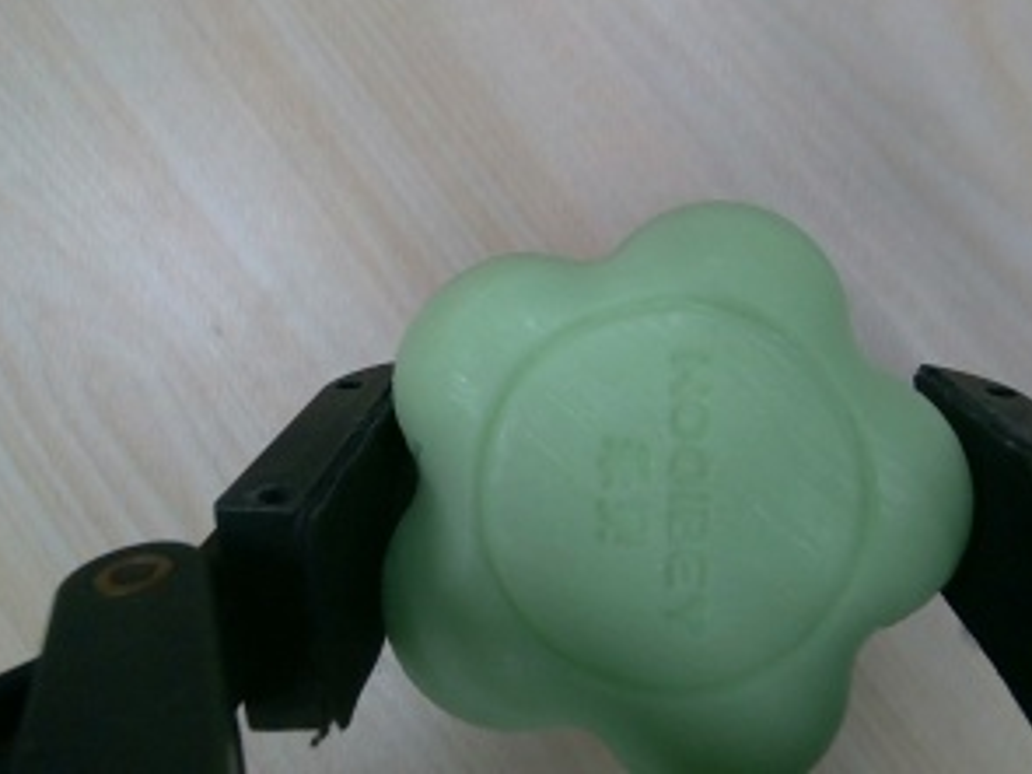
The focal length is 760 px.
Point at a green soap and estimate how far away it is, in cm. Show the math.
Location: (687, 516)
Edges: (421, 486), (967, 486)
Apparent size = 967 - 421 = 546 px
True size ≈ 5.6 cm
Depth = focal length * true size / apparent size = 760 * 5.6 / 546 = 7.8 cm
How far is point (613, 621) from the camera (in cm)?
7.2
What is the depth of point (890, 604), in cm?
7.5
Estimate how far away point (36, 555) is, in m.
0.15
